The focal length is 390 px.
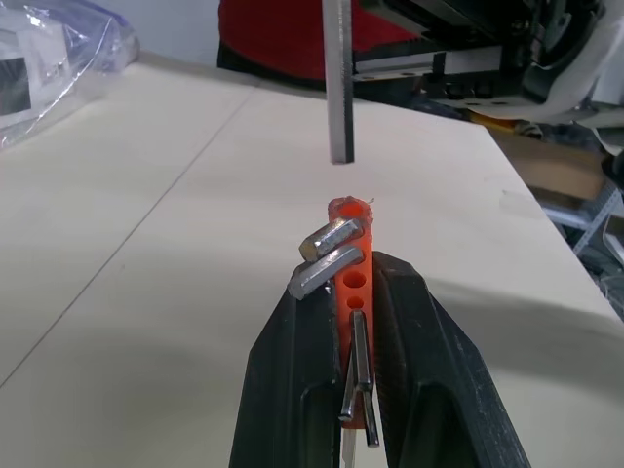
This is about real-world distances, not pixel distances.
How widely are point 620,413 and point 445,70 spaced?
23.6 cm

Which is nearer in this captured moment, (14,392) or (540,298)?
(14,392)

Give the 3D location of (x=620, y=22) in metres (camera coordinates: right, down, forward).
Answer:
(0.091, -0.063, 0.111)

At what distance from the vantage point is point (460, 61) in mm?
122

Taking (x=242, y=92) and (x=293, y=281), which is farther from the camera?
(x=242, y=92)

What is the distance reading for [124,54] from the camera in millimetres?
538

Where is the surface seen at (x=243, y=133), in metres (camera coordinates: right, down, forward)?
(-0.080, -0.121, 0.450)

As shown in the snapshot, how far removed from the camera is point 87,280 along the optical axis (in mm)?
234

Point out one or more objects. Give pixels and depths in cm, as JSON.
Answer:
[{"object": "hex key holder", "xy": [351, 268], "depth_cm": 8.0}]

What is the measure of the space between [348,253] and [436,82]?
0.082 m

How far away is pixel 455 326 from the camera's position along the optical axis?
68mm

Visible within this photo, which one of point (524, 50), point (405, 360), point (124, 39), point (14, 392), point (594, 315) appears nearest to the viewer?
point (405, 360)

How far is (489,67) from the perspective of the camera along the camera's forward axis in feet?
0.384

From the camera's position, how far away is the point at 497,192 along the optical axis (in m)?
0.463

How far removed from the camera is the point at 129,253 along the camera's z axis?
258mm

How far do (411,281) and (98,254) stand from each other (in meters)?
0.238

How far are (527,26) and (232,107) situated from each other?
1.462 feet

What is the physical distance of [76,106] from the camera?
0.410 meters
